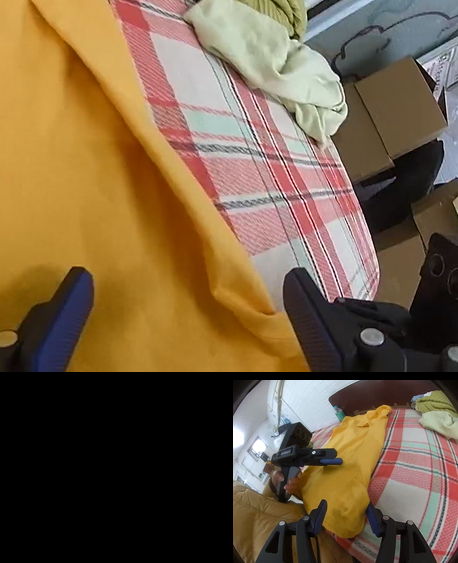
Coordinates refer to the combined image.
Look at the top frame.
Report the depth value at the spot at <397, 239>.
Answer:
About 1167 millimetres from the camera.
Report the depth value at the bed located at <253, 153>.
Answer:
About 318 millimetres from the camera.
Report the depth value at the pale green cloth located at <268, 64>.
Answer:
About 376 millimetres from the camera.
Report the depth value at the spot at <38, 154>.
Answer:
About 126 millimetres from the camera.
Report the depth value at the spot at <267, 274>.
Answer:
About 244 millimetres from the camera.
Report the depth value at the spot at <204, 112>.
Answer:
About 276 millimetres from the camera.
